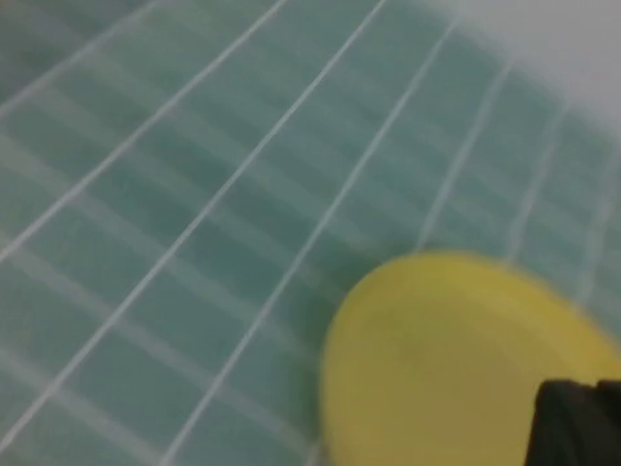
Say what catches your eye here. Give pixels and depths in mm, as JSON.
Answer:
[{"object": "yellow plate", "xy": [443, 394], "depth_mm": 401}]

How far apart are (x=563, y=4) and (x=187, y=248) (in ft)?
1.25

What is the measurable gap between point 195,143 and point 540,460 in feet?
1.15

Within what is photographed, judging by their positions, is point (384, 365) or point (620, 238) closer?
point (384, 365)

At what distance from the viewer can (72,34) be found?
45.2 centimetres

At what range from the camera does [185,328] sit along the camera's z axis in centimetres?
36.3

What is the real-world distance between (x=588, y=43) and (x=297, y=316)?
1.214ft

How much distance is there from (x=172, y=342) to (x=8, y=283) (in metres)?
0.08

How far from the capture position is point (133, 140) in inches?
16.55

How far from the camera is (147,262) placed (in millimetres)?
377

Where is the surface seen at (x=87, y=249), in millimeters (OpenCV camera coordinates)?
(-106, 8, 369)

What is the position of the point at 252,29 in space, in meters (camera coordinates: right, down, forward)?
(-0.039, -0.135, 0.521)

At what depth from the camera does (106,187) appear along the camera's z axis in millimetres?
395

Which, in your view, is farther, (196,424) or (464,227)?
(464,227)

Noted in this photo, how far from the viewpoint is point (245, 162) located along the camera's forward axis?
0.44 meters

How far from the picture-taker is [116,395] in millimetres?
331

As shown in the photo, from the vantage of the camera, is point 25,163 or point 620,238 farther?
point 620,238

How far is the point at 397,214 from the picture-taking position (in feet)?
1.52
